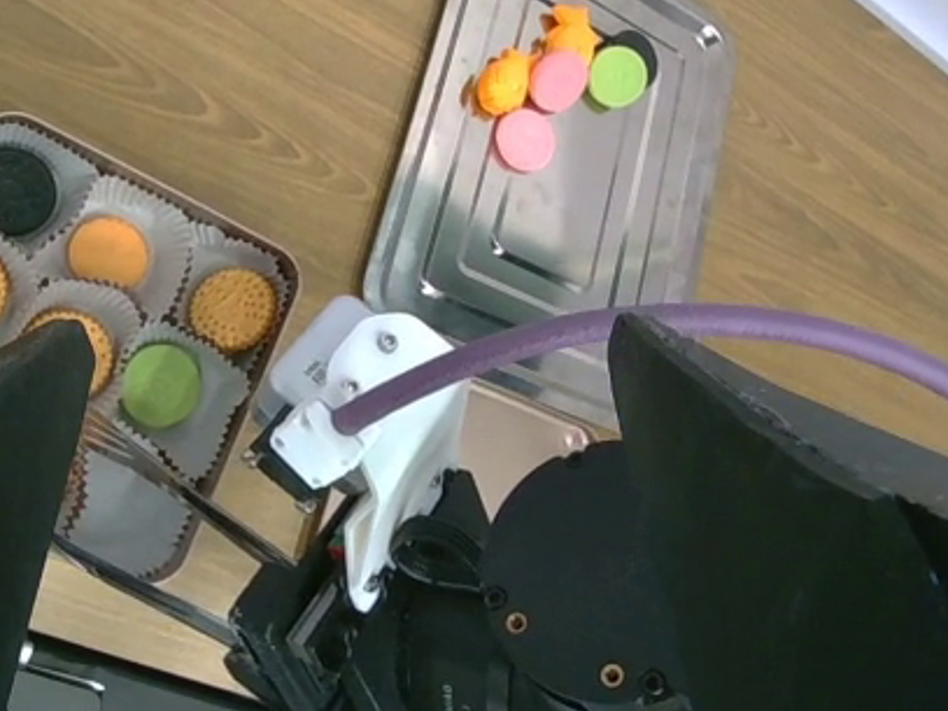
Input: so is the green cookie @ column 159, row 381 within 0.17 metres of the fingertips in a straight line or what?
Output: nope
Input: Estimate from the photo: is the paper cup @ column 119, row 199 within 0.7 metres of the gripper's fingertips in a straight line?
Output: yep
